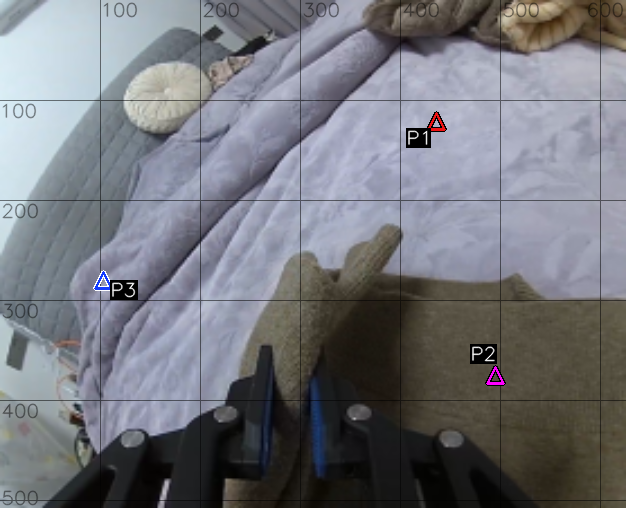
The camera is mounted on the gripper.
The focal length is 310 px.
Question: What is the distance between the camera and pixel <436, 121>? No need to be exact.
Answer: About 28 cm.

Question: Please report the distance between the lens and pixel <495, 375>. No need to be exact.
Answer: About 13 cm.

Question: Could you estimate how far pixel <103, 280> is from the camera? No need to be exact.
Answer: About 66 cm.

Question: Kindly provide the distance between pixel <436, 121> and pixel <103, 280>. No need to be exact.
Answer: About 81 cm.

